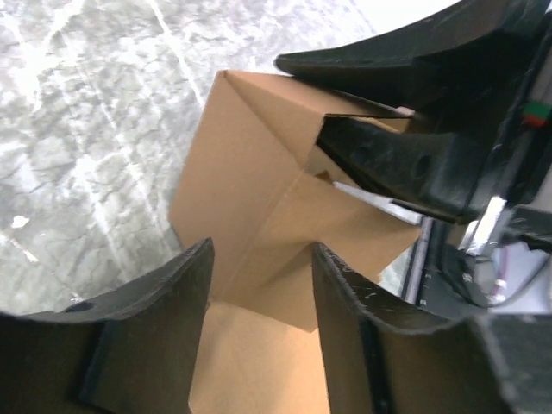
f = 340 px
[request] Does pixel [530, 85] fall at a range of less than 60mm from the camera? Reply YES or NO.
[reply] NO
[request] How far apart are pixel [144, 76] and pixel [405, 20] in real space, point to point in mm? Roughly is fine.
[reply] 517mm
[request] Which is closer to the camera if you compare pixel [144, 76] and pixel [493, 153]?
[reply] pixel [493, 153]
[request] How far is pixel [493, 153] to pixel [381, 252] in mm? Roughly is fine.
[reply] 82mm
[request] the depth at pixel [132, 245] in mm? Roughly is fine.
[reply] 192mm
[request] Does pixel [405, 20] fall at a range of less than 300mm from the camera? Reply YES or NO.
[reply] NO
